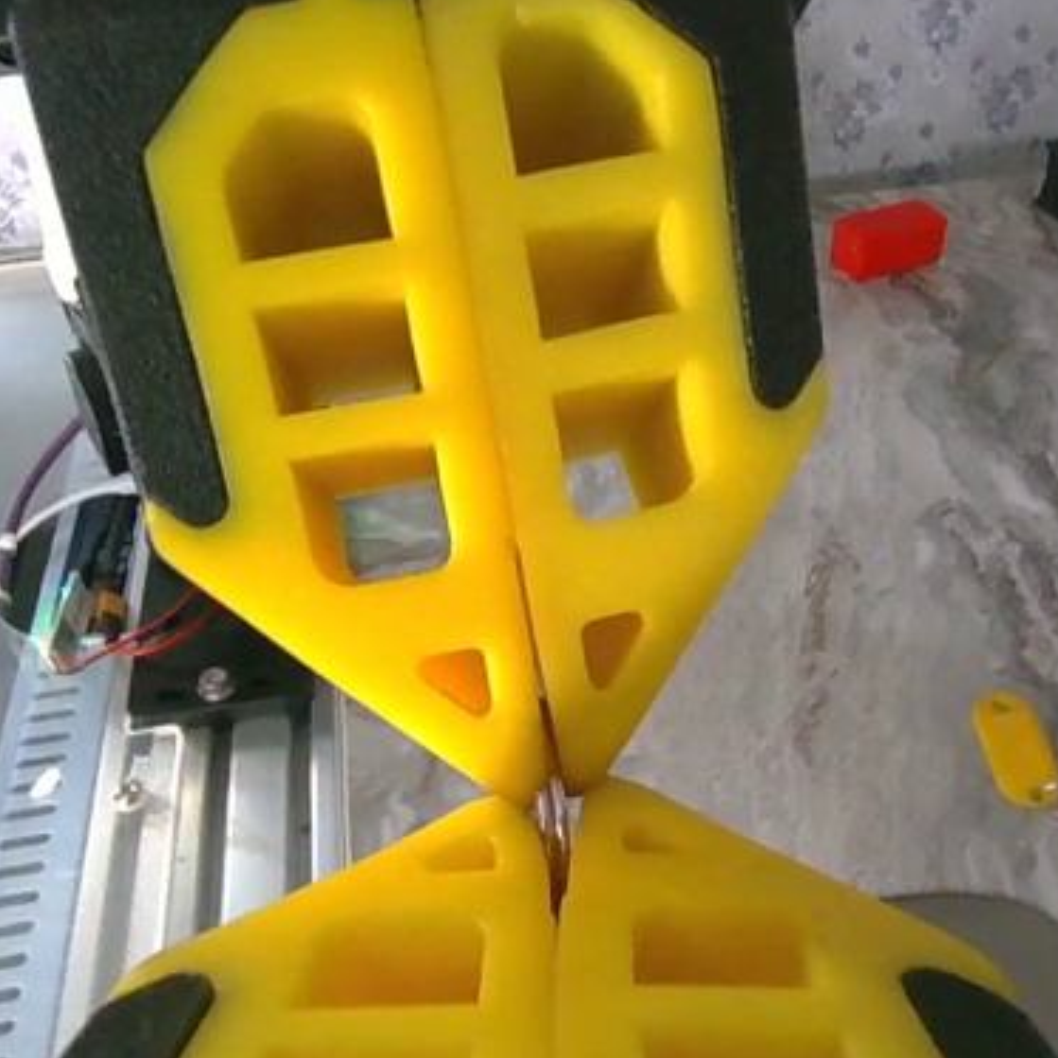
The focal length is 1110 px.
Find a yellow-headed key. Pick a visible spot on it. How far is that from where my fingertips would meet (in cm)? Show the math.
Where the fingertips would meet: at (555, 849), depth ~ 9.3 cm
Yellow-headed key: at (1014, 747), depth ~ 39.4 cm
Ahead = object depth - fingertip depth = 39.4 - 9.3 = 30.1 cm
Right of the fingertips ~ 16.7 cm
Down from the fingertips ~ 7.8 cm
Total distance = sqrt(ahead**2 + right**2 + down**2) = sqrt(30.1**2 + 16.7**2 + 7.8**2) = 35.3 cm
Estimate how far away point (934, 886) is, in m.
0.36
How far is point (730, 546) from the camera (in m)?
0.08
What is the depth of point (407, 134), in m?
0.07
